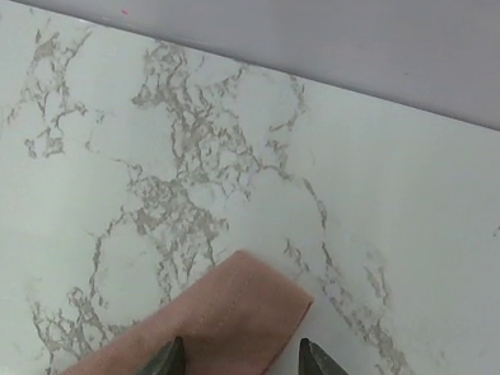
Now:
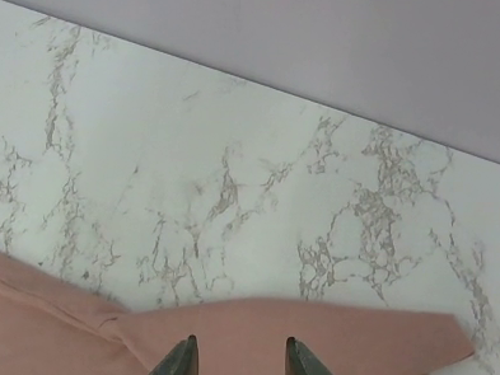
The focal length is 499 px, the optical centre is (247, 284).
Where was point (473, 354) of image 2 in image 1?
out of view
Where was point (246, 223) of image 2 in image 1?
out of view
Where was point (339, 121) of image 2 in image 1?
[77, 40]
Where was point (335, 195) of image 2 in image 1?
[92, 196]
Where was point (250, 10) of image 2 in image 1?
out of view
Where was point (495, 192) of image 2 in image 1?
[388, 154]
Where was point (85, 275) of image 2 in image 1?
out of view
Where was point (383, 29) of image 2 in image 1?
out of view
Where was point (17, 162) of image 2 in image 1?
out of view
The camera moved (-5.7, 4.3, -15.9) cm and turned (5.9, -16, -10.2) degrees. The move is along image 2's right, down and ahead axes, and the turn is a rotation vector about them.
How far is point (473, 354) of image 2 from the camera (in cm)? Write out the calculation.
Same point in image 1: out of view, so can't triangulate
Depth ≈ 29.4 cm
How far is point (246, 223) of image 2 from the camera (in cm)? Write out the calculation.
Same point in image 1: out of view, so can't triangulate
Depth ≈ 33.4 cm
